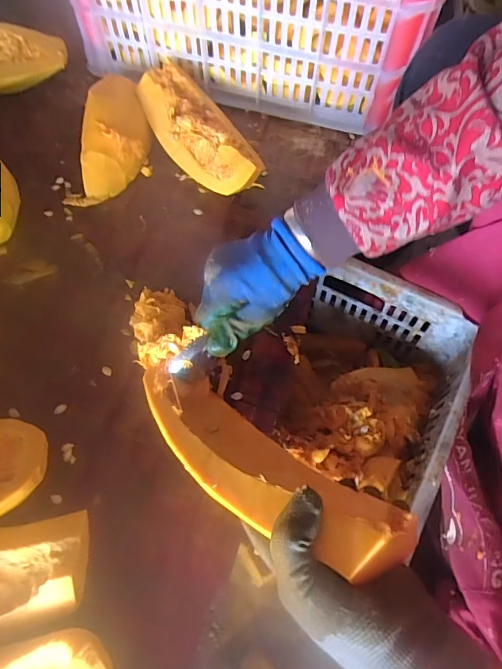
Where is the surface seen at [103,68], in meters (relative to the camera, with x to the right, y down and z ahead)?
(-0.233, -0.419, 0.682)

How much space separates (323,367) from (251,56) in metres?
0.468

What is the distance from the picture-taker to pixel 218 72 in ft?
2.073

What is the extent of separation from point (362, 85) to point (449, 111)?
1.135 ft

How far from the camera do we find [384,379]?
605mm

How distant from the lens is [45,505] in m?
0.382

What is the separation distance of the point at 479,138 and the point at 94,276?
408 millimetres

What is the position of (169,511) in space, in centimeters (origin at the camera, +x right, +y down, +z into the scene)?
(-7.4, 15.9, 38.8)

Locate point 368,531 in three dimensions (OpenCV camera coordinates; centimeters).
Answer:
(7.1, 12.0, 26.2)

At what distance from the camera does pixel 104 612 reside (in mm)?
352

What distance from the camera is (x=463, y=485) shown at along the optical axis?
0.336 m

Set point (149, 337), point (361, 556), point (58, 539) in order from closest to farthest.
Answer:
point (361, 556) → point (58, 539) → point (149, 337)

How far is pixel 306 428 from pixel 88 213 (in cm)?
38.4

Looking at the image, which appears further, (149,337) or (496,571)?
(149,337)

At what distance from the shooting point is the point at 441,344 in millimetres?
594

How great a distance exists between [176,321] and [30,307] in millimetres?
171

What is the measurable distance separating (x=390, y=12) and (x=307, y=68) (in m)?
0.120

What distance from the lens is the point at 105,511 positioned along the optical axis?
385 millimetres

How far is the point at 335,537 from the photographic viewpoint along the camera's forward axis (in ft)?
0.878

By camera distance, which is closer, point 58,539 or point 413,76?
point 58,539

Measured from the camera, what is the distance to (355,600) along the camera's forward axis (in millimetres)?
244

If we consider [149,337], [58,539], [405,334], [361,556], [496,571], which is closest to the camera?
[361,556]

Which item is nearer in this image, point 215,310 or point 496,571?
point 496,571
